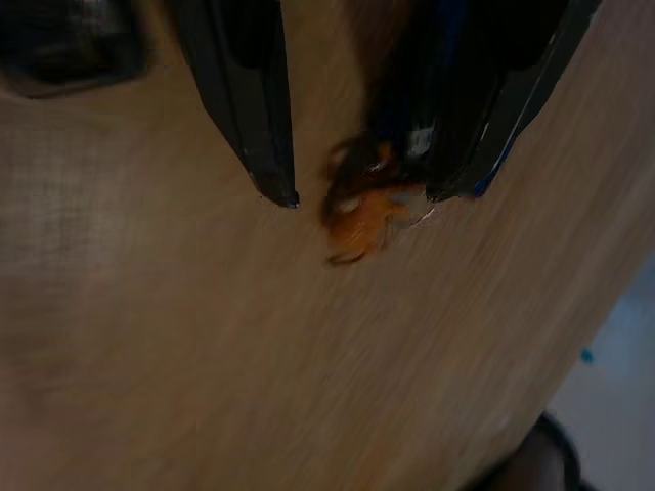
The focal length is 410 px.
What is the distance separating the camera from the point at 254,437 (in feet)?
0.55

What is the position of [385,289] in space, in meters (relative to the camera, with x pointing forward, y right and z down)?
(0.171, 0.022, 0.017)

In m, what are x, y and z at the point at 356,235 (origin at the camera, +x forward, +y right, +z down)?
(0.136, 0.008, -0.004)

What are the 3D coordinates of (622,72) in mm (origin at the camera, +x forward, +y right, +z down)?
(187, 132, -80)

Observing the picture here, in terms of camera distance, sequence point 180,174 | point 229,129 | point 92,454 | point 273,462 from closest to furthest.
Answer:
1. point 229,129
2. point 180,174
3. point 92,454
4. point 273,462

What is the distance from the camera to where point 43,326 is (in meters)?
0.10

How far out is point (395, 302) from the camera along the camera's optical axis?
0.590ft

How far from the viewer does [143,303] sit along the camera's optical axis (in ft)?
0.37

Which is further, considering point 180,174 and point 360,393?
point 360,393

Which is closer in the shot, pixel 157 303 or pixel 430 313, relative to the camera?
pixel 157 303

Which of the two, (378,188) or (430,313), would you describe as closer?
(378,188)

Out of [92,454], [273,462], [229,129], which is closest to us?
[229,129]

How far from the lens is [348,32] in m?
0.11

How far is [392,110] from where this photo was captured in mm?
123

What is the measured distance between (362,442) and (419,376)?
4.7cm

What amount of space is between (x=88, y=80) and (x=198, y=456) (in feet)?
0.44

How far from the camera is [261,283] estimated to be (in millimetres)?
132

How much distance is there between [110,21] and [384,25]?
0.220 feet

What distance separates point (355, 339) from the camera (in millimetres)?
175

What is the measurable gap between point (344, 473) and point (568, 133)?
0.21 metres

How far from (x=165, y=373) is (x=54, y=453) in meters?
0.04

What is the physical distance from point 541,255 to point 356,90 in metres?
0.17

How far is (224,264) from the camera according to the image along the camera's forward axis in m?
0.12
